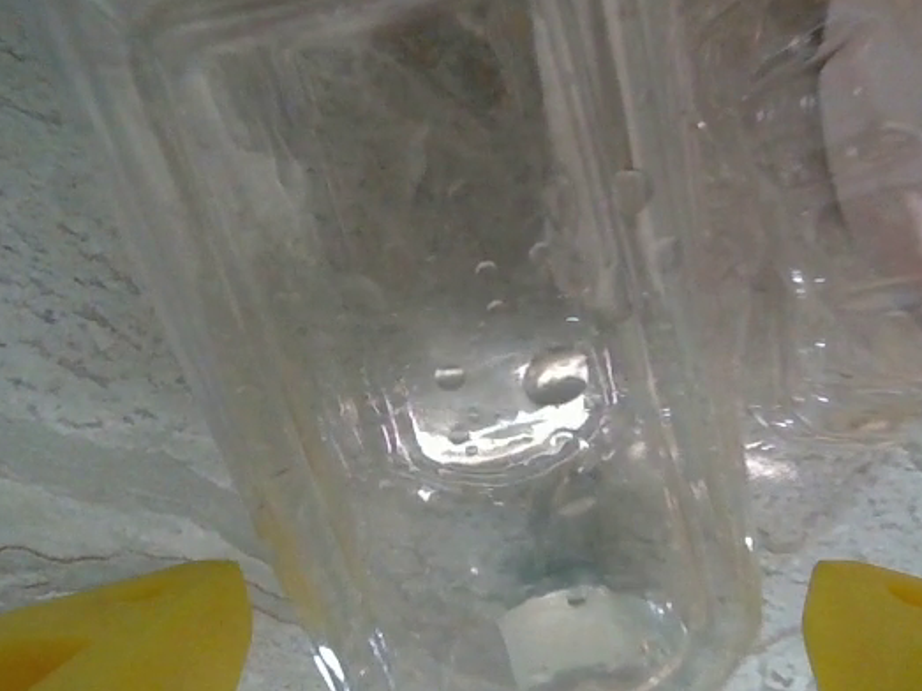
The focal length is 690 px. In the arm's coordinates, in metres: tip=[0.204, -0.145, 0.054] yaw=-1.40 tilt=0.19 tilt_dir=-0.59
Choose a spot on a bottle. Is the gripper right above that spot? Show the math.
Bottle: at (392, 136)
Spot straight below the gripper: (496, 453)
Error right in the image ≈ -0.016 m
Error up in the image ≈ 0.059 m
Image right, in the arm's axes = (cos(yaw), sin(yaw)) = (cos(-1.40), sin(-1.40)) = (0.170, -0.985)
Image up, in the arm's axes = (-sin(yaw), cos(yaw)) = (0.985, 0.170)
Move = error right * image right + error up * image up = -0.016 * (0.170, -0.985) + 0.059 * (0.985, 0.170) = (0.055, 0.026) m
Target = tip + move = (0.204, -0.145) + (0.055, 0.026) = (0.259, -0.119) m
Distance to move = sqrt(0.055^2 + 0.026^2) = 0.061 m
Lined up (within 0.02 m)? 0.061 >= 0.02, so no
